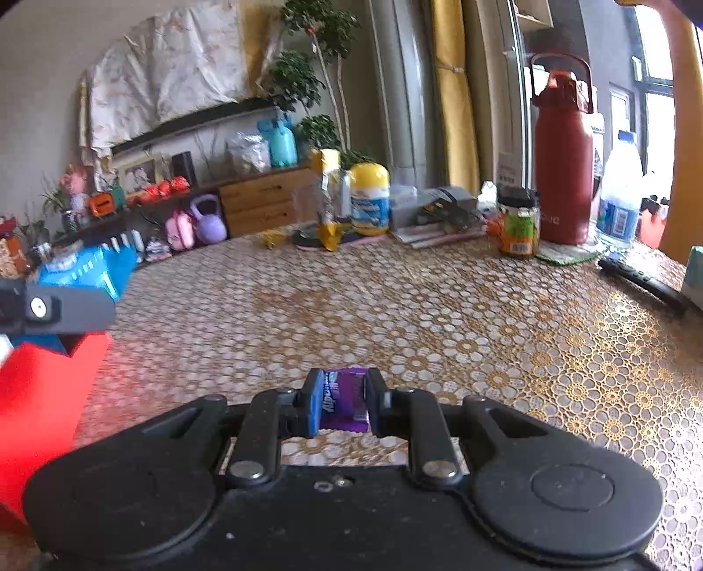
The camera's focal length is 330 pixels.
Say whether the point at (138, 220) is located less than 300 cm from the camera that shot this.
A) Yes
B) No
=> A
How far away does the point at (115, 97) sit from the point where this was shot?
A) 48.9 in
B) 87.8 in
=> A
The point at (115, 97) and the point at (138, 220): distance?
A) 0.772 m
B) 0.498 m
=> A
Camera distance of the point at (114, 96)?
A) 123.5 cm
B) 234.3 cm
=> A
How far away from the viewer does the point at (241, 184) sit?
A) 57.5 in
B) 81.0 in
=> A
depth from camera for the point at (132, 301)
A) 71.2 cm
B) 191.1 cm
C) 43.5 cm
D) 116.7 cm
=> C
